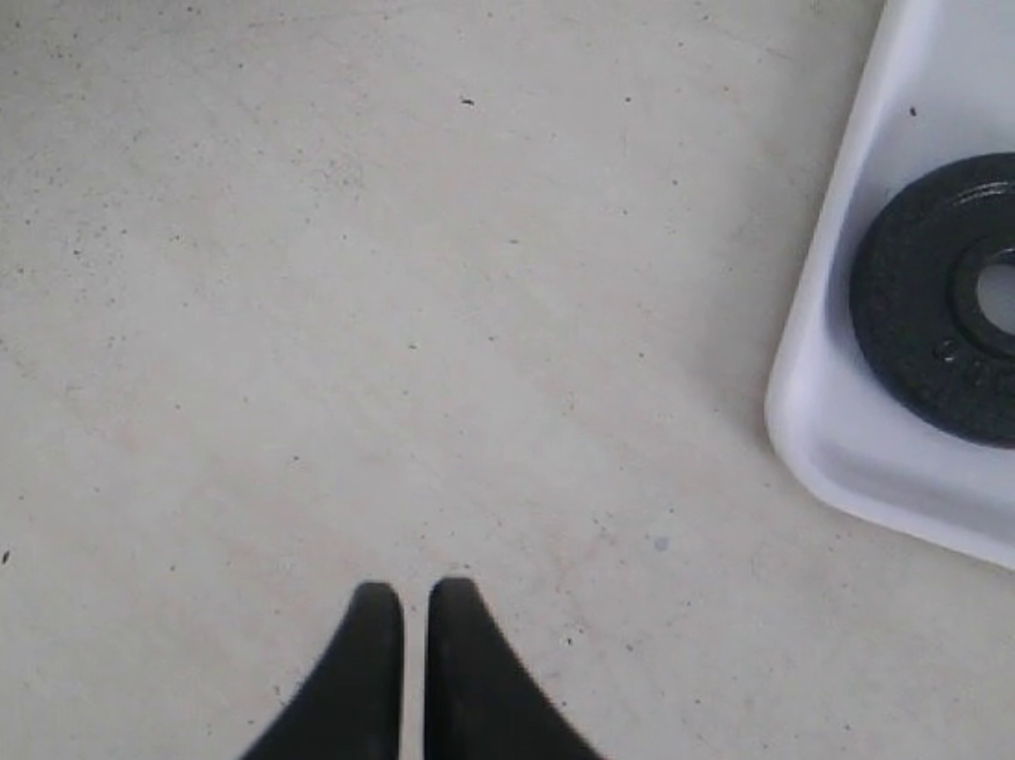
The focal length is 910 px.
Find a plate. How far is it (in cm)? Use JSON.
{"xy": [942, 292], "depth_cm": 28.2}
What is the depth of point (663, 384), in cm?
29.9
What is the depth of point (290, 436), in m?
0.308
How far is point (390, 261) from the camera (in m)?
0.316
